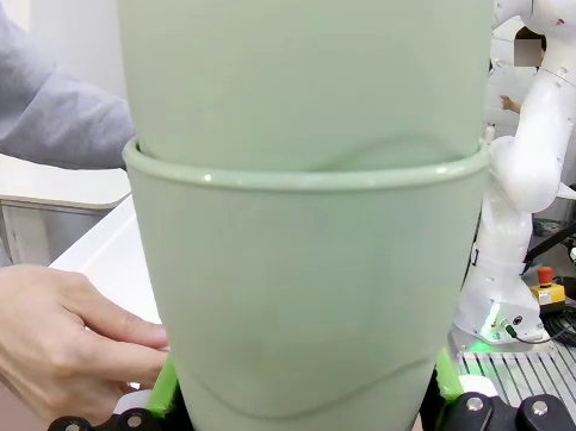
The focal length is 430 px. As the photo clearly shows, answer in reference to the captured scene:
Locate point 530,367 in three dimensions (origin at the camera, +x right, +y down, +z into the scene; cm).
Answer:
(48.7, 30.0, 73.6)

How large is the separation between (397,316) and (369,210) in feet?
0.076

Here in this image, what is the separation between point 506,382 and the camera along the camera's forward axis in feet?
2.271

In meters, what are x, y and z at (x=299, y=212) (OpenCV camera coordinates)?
(0.002, 0.000, 0.063)

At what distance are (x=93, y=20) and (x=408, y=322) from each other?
104.24 inches

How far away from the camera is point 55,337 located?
0.620ft

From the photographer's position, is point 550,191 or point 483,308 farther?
point 483,308

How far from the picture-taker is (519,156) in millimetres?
688

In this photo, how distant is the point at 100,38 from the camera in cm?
229.3

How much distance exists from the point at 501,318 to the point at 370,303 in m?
0.862

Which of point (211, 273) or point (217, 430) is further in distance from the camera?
point (217, 430)

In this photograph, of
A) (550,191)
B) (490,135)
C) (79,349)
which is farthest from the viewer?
(490,135)

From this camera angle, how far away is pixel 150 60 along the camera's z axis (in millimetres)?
61

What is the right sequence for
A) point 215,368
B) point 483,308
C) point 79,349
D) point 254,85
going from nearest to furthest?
point 254,85, point 215,368, point 79,349, point 483,308

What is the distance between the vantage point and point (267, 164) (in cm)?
6.2

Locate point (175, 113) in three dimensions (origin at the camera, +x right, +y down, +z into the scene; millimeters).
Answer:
(-17, -16, 63)

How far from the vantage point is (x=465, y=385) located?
0.106m

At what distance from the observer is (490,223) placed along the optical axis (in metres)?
0.787

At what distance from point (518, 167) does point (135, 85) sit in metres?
0.756

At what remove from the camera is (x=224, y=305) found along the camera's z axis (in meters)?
0.073

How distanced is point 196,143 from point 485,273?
85.3cm

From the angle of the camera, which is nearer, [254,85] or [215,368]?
[254,85]
